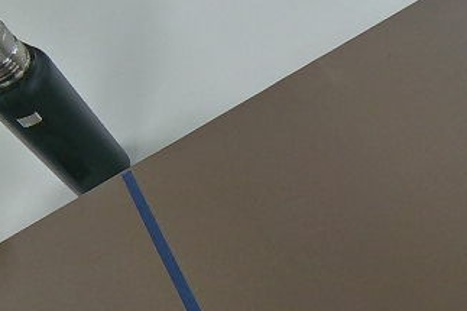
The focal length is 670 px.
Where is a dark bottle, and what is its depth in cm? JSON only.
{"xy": [20, 86], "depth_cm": 57.0}
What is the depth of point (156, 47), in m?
0.84
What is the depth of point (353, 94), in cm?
61.9
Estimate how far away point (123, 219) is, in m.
0.60
